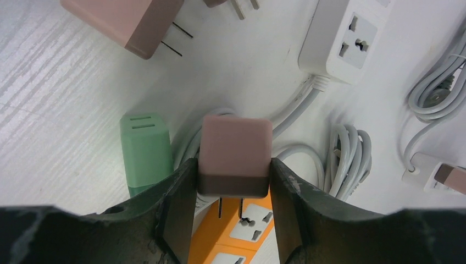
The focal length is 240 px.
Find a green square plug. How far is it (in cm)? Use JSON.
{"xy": [145, 150], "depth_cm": 12.9}
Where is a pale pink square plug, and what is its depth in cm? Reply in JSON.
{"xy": [234, 146], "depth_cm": 12.7}
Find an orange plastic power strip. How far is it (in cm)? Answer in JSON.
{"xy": [244, 228], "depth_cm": 19.6}
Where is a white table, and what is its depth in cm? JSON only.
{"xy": [65, 110], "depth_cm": 13.9}
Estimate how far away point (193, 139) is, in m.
0.172
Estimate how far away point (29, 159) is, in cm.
13.9
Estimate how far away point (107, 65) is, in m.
0.140
